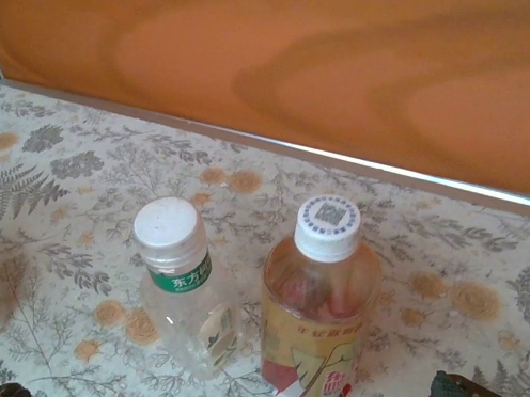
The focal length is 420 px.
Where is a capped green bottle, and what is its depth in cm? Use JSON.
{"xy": [190, 300], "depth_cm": 26.2}
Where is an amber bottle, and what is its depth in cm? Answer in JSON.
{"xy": [320, 310], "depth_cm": 21.0}
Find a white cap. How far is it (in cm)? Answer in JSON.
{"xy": [166, 226], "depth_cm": 22.9}
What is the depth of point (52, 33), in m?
0.606
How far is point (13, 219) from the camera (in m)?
0.485
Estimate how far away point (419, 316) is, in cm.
35.5
